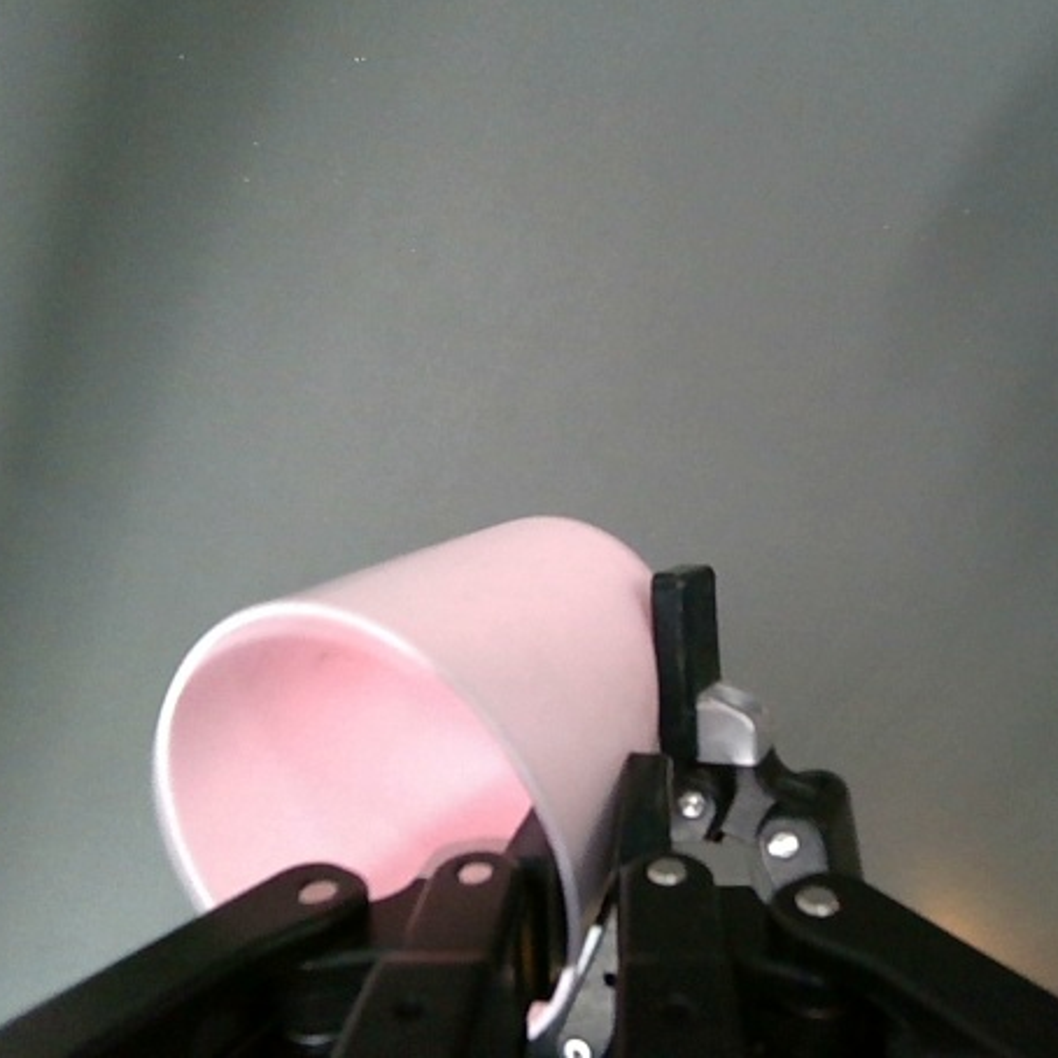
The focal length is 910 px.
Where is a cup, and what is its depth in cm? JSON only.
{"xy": [374, 721], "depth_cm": 17.8}
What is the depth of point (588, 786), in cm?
13.9
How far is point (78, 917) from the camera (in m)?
0.82
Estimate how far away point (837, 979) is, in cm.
10.1
